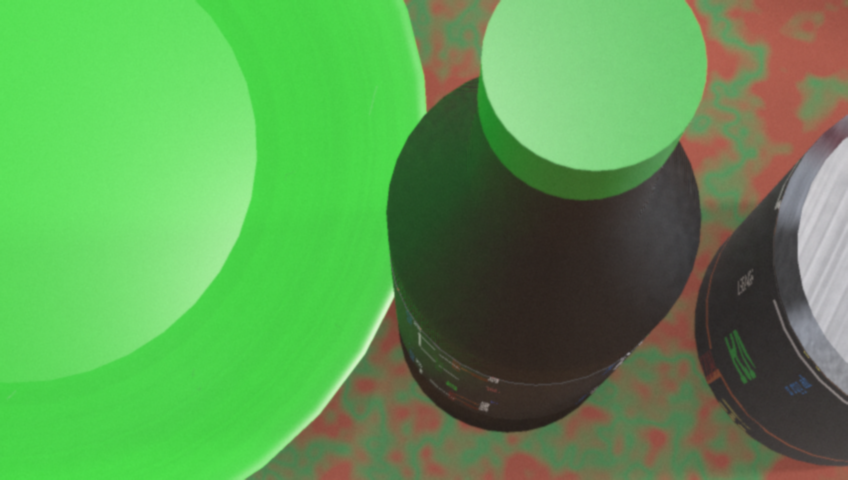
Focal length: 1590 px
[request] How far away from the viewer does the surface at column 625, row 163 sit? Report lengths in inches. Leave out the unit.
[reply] 8.2
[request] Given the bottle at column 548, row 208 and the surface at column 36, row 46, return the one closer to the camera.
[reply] bottle at column 548, row 208
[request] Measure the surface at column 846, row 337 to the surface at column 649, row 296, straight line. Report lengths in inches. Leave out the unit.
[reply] 2.4
